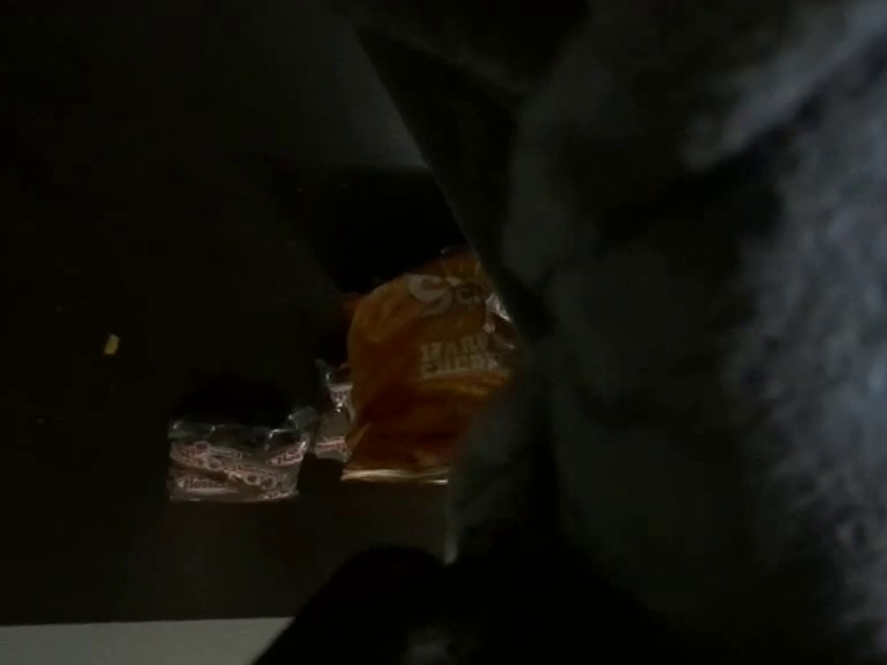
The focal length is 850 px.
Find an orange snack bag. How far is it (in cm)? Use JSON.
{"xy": [421, 373], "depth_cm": 41.8}
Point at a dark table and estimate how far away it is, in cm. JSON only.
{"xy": [67, 503], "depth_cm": 55.3}
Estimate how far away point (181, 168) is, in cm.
38.7
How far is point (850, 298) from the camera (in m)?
0.08
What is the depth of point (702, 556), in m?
0.09
